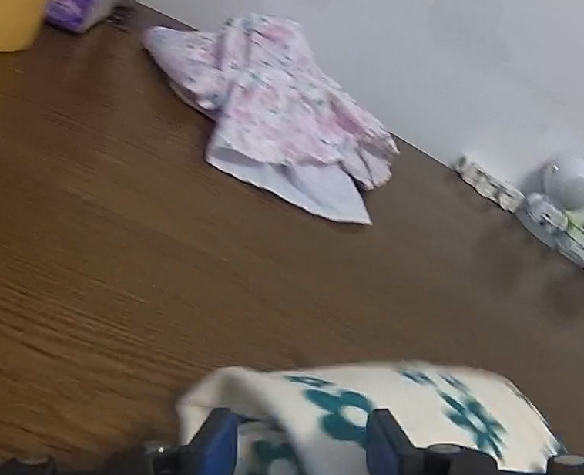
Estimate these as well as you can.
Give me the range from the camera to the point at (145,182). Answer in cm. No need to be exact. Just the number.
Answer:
34
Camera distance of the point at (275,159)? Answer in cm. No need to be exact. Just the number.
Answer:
42
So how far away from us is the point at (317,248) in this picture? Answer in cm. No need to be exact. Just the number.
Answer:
38
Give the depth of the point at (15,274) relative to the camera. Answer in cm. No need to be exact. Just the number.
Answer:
22
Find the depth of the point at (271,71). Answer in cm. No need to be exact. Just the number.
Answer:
47
